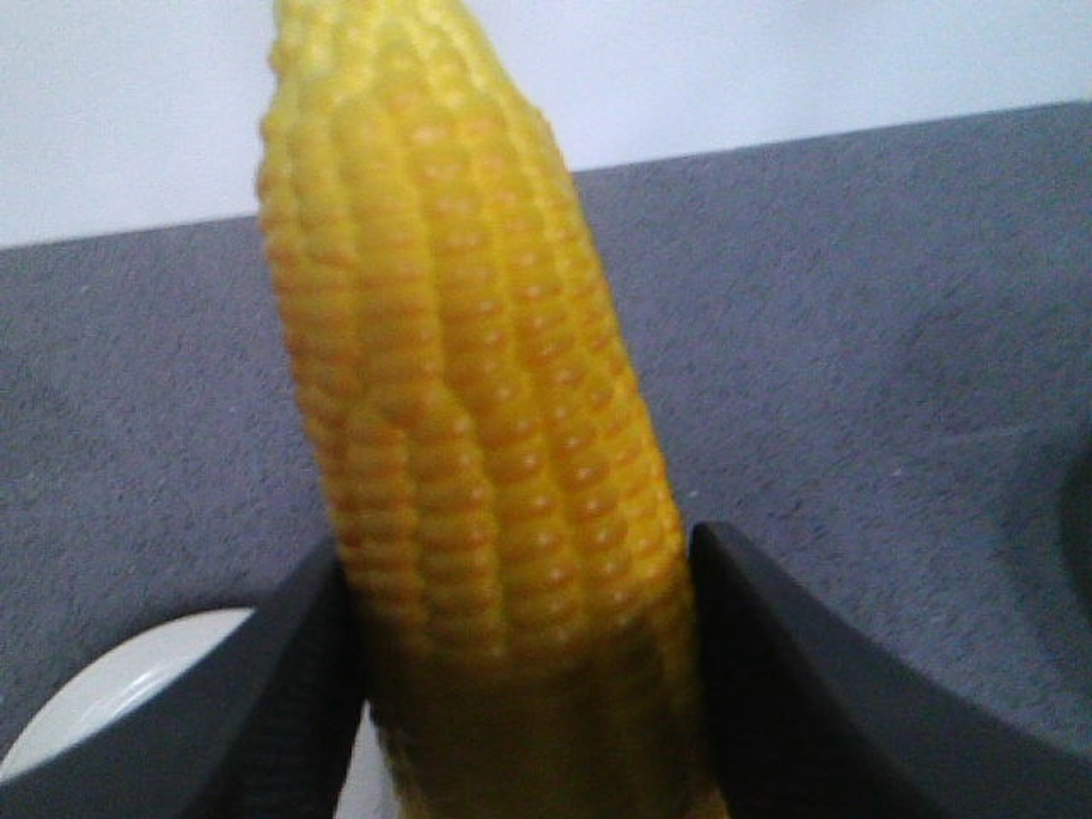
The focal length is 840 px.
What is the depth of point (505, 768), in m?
0.10
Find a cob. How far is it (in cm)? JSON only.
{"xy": [463, 429], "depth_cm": 9.1}
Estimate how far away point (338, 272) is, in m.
0.09
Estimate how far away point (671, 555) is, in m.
0.10
